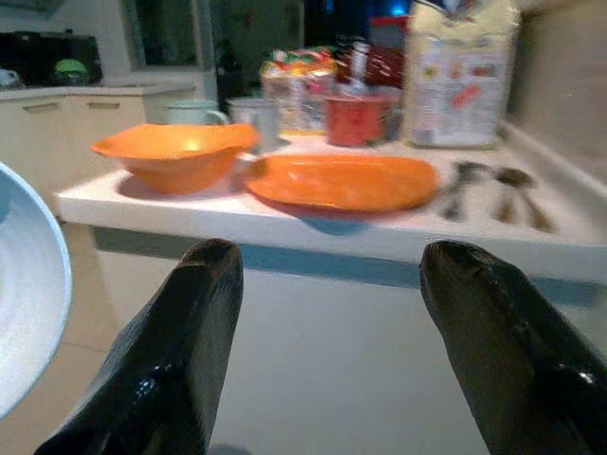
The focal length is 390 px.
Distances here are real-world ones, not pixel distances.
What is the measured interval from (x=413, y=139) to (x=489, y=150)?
0.126 m

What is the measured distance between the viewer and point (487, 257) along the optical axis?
0.273 feet

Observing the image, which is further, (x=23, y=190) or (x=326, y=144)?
(x=326, y=144)

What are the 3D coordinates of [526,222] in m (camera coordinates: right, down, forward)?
(0.208, -0.001, 0.355)

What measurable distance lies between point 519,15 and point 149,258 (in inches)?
24.77

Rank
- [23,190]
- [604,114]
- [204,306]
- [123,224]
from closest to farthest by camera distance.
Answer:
[204,306]
[23,190]
[604,114]
[123,224]

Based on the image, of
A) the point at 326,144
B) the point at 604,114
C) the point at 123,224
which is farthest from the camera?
the point at 326,144

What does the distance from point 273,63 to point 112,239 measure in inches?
19.58

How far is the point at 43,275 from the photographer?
202 millimetres

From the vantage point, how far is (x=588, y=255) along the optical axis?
32.3cm

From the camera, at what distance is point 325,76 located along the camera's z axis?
743 mm

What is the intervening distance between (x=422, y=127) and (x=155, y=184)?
43.8 cm

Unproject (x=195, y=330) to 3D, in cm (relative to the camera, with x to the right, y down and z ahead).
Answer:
(-1.7, 1.8, 6.3)

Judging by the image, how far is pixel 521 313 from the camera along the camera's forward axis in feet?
0.211

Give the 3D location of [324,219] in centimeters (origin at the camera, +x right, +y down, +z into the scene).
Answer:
(2.2, -0.4, 37.0)

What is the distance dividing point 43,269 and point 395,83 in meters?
0.648

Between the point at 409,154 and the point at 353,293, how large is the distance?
302 mm

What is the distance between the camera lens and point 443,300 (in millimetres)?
91

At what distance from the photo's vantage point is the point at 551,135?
0.491 meters

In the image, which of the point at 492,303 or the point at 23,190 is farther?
the point at 23,190

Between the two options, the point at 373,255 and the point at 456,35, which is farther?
the point at 456,35

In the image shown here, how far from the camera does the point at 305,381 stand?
48.4cm

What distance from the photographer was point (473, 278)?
0.251ft
